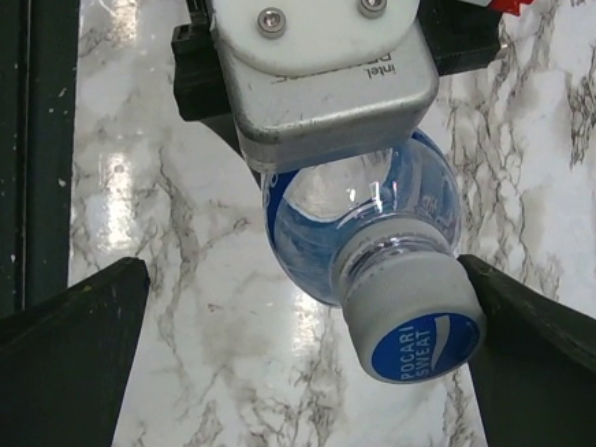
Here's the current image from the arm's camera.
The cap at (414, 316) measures 2.9 centimeters across.
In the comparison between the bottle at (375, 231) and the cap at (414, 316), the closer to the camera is the cap.
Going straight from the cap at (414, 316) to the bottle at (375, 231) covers 2.8 centimeters.
